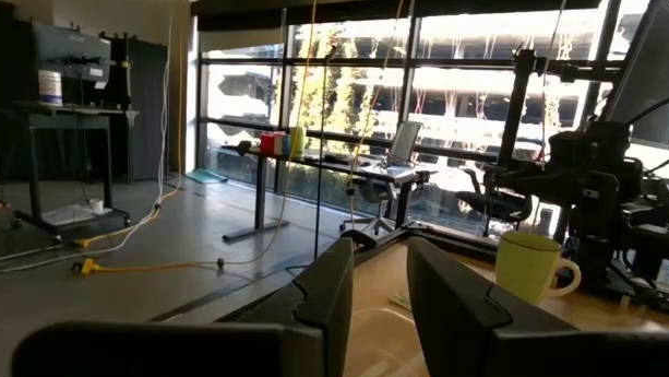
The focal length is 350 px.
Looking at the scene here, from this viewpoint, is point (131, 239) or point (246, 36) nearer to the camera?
point (131, 239)

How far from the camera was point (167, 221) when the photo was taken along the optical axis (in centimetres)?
306.5

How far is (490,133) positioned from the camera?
302.8cm

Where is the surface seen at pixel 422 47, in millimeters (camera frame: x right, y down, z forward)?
(824, -1311, 3275)

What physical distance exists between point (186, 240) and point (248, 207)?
1031mm

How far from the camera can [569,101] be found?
2.693 metres

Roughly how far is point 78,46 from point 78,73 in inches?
7.25

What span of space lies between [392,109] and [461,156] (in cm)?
80.8

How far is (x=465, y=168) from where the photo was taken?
2882 mm

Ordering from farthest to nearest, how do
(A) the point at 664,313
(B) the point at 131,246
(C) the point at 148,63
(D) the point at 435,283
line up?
(C) the point at 148,63, (B) the point at 131,246, (A) the point at 664,313, (D) the point at 435,283

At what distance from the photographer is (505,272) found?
55.0cm

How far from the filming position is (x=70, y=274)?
2.058 meters

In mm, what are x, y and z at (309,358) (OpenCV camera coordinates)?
(-3, 23, 47)

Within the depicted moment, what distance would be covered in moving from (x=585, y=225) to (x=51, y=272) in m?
2.588

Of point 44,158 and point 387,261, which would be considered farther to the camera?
point 44,158

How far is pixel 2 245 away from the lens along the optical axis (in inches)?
91.41

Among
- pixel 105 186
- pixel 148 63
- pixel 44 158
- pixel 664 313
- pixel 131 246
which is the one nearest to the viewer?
pixel 664 313

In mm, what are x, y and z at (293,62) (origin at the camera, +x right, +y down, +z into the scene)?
(-464, -1409, 3971)

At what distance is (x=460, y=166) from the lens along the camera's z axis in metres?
3.156

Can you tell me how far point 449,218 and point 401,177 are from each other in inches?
52.92

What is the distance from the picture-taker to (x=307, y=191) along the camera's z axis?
3.798 meters

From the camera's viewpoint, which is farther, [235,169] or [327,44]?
[235,169]

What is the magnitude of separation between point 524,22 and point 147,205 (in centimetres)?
371.2
